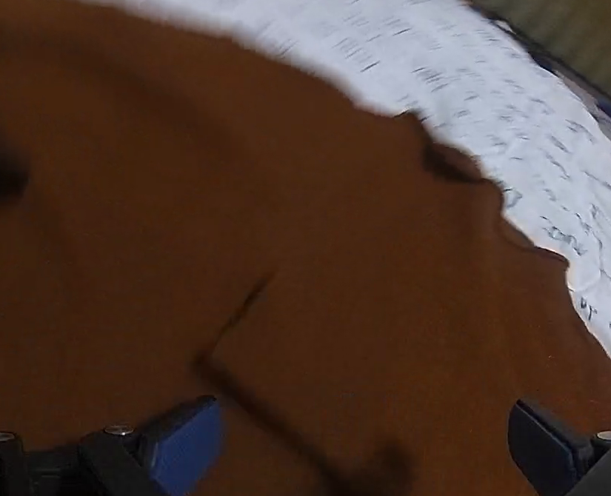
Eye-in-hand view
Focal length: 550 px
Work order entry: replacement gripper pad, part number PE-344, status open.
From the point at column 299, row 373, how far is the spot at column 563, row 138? approximately 51.3 cm
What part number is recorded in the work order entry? The recorded part number is PE-344.
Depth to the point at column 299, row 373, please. approximately 18.4 cm
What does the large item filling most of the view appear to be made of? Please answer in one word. Fabric
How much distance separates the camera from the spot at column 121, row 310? approximately 17.1 cm
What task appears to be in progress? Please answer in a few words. Handling or arranging a cloth item
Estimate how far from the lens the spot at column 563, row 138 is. approximately 57.0 cm
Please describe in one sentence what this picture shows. A large piece of brown fabric lies over a white surface with dark markings, with two blue-padded gripper fingers visible at the bottom.
